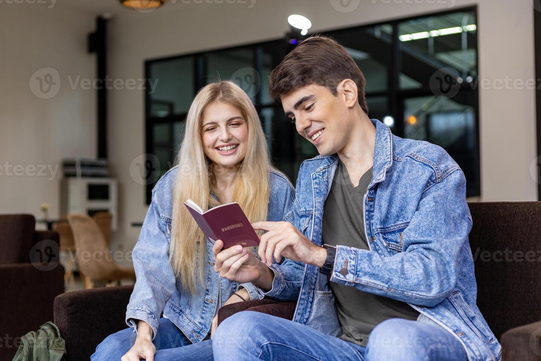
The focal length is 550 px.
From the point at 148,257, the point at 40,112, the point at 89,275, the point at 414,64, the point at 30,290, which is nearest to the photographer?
the point at 148,257

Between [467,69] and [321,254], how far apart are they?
5.28m

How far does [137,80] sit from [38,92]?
1473mm

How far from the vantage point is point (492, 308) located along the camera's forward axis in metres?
1.68

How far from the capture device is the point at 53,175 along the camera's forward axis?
831cm

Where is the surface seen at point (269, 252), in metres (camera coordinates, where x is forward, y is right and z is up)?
(1.41, 0.00, -0.19)

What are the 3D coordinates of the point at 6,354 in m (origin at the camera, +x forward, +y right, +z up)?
(2.83, -1.37, -0.90)

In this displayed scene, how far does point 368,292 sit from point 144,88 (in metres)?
7.78

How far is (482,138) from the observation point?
586cm

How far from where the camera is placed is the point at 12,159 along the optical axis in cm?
774

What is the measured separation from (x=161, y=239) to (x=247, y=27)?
609 centimetres

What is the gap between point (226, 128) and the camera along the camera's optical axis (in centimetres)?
198

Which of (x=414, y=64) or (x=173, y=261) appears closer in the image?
(x=173, y=261)

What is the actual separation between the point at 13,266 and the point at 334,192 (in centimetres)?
201

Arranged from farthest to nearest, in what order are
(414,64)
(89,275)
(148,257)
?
(414,64) → (89,275) → (148,257)

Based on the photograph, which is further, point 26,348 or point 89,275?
point 89,275

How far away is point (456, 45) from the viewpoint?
20.2 feet

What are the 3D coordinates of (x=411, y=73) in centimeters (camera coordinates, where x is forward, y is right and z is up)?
(647, 167, 127)

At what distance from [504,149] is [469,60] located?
43.1 inches

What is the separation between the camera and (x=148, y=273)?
1839mm

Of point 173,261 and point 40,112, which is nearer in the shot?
point 173,261

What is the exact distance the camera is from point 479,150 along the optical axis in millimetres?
5952

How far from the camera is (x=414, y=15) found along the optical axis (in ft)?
20.7
